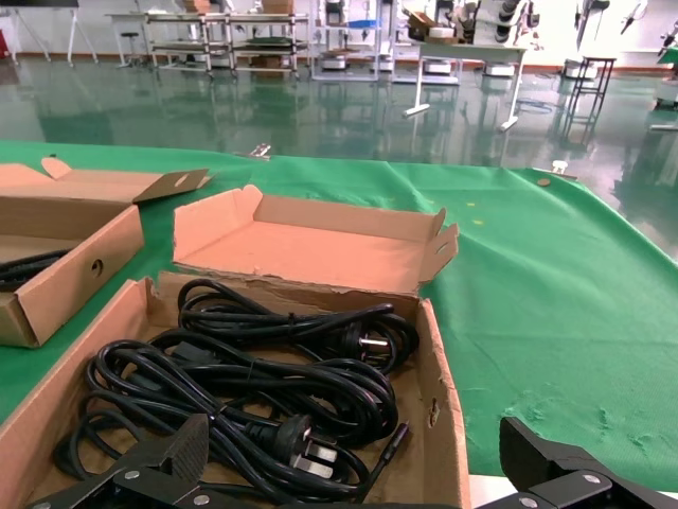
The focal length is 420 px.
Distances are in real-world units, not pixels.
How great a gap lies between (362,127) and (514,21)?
1.238 metres

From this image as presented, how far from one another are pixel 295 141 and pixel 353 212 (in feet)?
8.724

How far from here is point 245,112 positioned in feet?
11.919

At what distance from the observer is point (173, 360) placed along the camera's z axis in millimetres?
291

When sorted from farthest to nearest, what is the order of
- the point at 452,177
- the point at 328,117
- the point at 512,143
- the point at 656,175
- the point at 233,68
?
1. the point at 233,68
2. the point at 328,117
3. the point at 512,143
4. the point at 656,175
5. the point at 452,177

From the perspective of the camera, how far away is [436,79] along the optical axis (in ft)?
13.990

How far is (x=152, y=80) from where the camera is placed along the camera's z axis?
4.684 m

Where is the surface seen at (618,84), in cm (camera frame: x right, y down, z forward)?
(300.1, -186.6, 444.5)

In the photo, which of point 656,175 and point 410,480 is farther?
point 656,175

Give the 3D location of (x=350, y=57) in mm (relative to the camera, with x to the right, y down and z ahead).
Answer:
(102, -2263, 4706)

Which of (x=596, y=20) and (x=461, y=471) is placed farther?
(x=596, y=20)

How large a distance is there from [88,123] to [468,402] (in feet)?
12.902

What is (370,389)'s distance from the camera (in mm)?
268

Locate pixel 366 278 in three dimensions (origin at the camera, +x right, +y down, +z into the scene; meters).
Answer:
(0.025, 0.022, 0.418)

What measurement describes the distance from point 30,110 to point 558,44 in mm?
5148

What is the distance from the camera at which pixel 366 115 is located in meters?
3.525

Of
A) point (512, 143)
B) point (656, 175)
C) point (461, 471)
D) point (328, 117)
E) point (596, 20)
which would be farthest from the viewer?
point (596, 20)

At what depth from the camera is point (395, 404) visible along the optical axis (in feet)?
0.893

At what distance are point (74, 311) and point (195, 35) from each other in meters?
5.655

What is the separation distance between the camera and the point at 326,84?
449.3 centimetres

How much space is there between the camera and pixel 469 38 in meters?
2.833

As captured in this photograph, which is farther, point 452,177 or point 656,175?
point 656,175

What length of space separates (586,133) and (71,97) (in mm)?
4681
